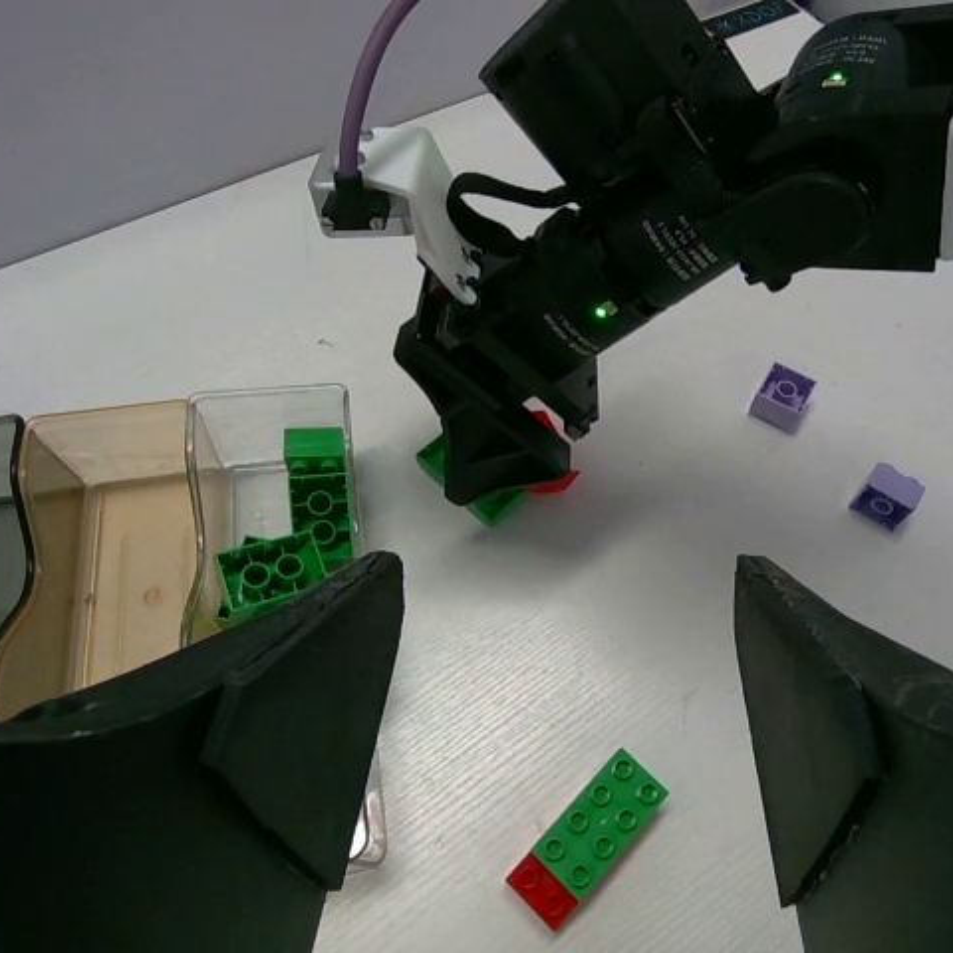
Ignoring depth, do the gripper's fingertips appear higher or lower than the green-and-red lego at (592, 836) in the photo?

higher

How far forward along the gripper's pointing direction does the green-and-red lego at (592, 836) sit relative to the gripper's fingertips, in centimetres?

1.9 cm

